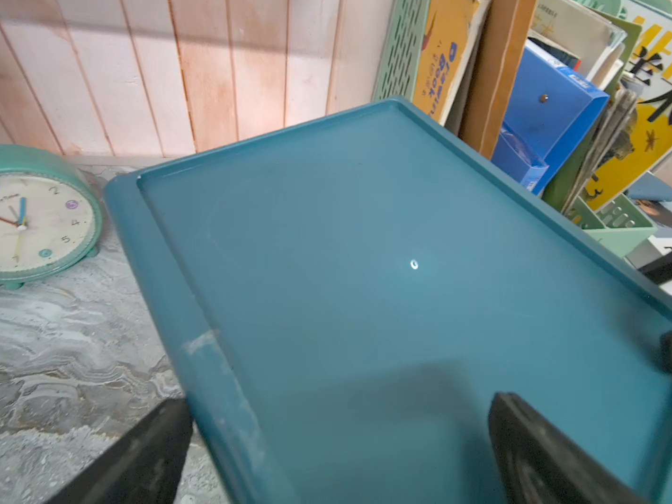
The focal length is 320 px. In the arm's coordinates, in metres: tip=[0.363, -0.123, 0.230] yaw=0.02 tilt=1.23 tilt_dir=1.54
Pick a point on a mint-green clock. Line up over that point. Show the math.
Mint-green clock: pixel (6, 221)
Where the gripper would land: (339, 406)
Gap right in the picture ≈ -0.278 m
Gap up in the picture ≈ 0.168 m
Picture right, in the arm's axes = (cos(yaw), sin(yaw)) = (cos(0.02), sin(0.02)) = (1.000, 0.020)
Picture up, in the arm's axes = (-sin(yaw), cos(yaw)) = (-0.020, 1.000)
Move = gap right × picture right + gap up × picture up = -0.278 × (1.000, 0.020) + 0.168 × (-0.020, 1.000) = (-0.281, 0.162) m
Target = tip + move = (0.363, -0.123) + (-0.281, 0.162) = (0.082, 0.039) m
Length of the move = √((-0.281)² + 0.162²) = 0.324 m
Lined up before moving (within 0.02 m)? 0.324 ≥ 0.02, so no
